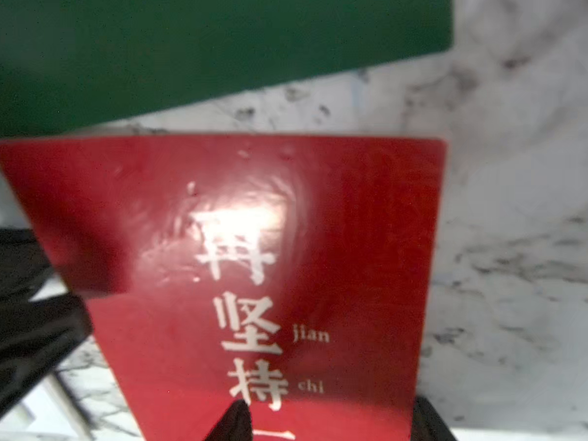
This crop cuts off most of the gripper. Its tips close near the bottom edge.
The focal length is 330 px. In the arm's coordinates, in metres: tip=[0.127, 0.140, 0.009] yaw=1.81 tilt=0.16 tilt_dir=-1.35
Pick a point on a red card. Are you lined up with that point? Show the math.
Red card: at (252, 245)
Where the gripper would land: (333, 415)
Error right in the picture ~ -0.019 m
Error up in the picture ~ 0.053 m
Picture right, in the arm's axes = (cos(yaw), sin(yaw)) = (cos(1.81), sin(1.81)) = (-0.237, 0.972)
Picture up, in the arm's axes = (-sin(yaw), cos(yaw)) = (-0.972, -0.237)
Move = error right * picture right + error up * picture up = -0.019 * (-0.237, 0.972) + 0.053 * (-0.972, -0.237) = (-0.047, -0.031) m
Target = tip + move = (0.127, 0.140) + (-0.047, -0.031) = (0.080, 0.109) m
Length of the move = sqrt((-0.047)**2 + (-0.031)**2) = 0.056 m
Lined up (within 0.02 m)? 0.056 >= 0.02, so no
